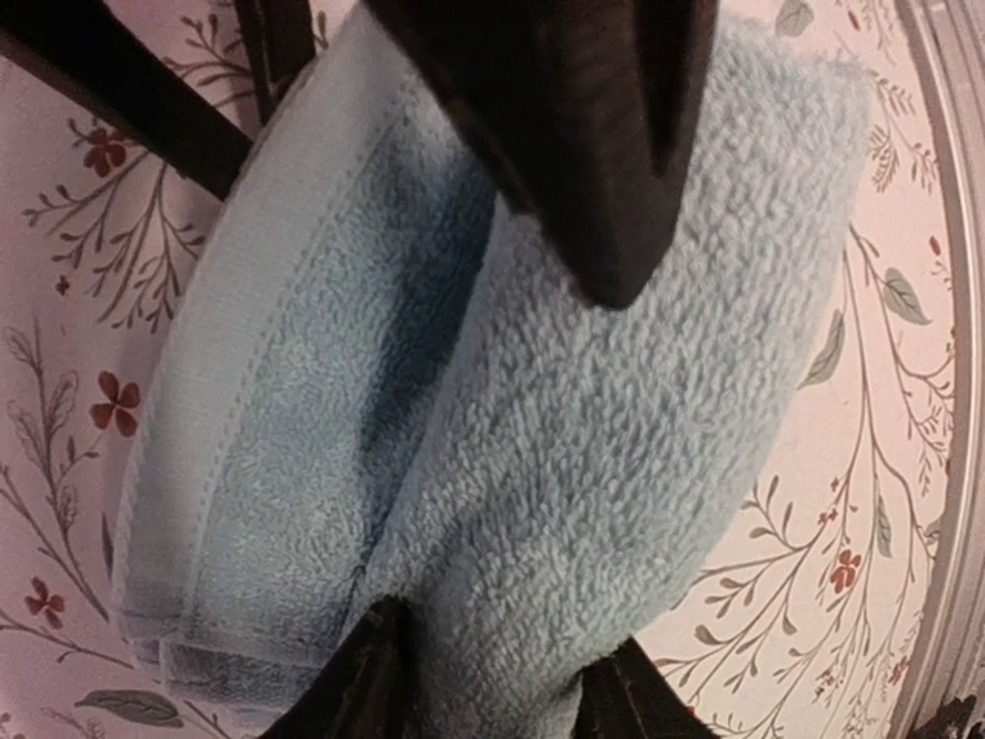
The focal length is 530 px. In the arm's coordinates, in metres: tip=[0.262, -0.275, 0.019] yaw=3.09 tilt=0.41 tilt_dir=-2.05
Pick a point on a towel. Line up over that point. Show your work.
Towel: pixel (377, 419)
Where the gripper would land: (489, 627)
Error right in the picture ≈ -0.019 m
Error up in the picture ≈ 0.041 m
Picture right, in the arm's axes = (cos(yaw), sin(yaw)) = (cos(3.09), sin(3.09)) = (-0.999, 0.052)
Picture up, in the arm's axes = (-sin(yaw), cos(yaw)) = (-0.052, -0.999)
Move = error right × picture right + error up × picture up = -0.019 × (-0.999, 0.052) + 0.041 × (-0.052, -0.999) = (0.017, -0.042) m
Goal = tip + move = (0.262, -0.275) + (0.017, -0.042) = (0.279, -0.317) m
Distance to move = √(0.017² + (-0.042)²) = 0.045 m
Already lined up (within 0.02 m)? 0.045 ≥ 0.02, so no
